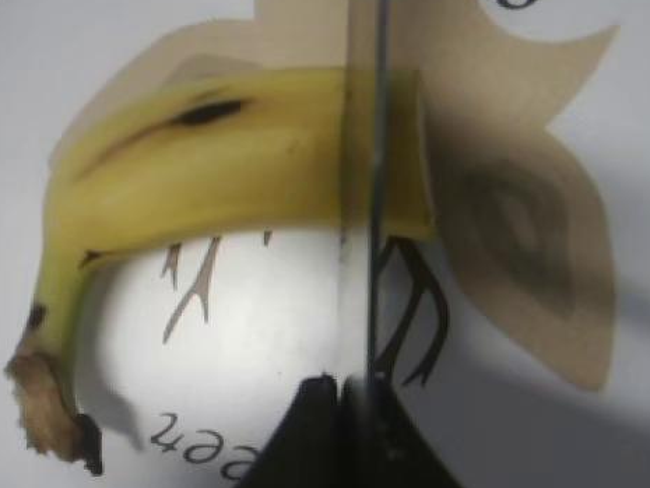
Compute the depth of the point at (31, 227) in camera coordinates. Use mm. I'd say 172 millimeters.
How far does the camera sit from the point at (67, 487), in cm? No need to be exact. About 17 centimeters.
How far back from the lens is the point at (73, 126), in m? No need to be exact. Around 0.17 meters.
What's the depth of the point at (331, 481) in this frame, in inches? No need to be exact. It's roughly 4 inches from the lens.
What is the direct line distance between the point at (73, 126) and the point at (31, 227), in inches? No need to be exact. About 1 inch.
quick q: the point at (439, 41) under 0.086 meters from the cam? No
